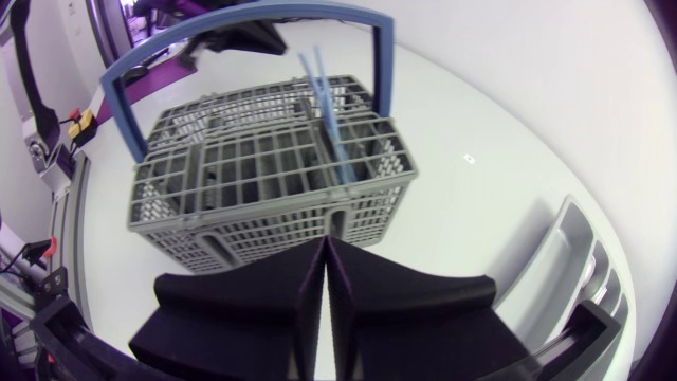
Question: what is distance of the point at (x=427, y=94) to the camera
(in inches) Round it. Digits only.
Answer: 18

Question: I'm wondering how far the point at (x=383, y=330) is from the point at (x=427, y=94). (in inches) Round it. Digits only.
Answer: 20

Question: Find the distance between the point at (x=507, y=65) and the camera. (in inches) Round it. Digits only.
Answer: 16

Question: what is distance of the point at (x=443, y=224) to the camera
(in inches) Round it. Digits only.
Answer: 11

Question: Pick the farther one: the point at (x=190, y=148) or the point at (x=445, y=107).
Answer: point at (x=445, y=107)

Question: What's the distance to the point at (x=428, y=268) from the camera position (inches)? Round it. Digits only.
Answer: 9

